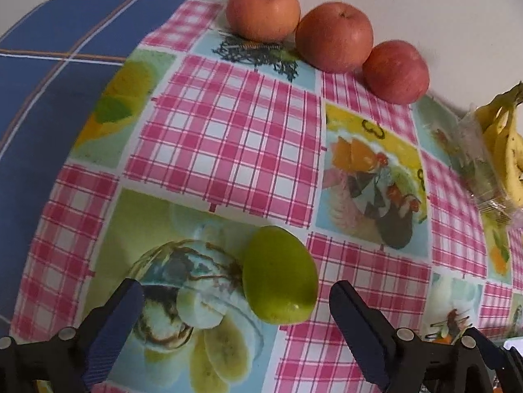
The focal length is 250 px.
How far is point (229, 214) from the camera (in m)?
0.152
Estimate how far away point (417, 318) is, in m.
0.151
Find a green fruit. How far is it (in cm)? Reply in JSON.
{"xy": [280, 274], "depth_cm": 11.3}
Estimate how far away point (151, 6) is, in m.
0.218
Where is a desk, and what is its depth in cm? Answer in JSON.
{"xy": [230, 134], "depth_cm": 16.6}
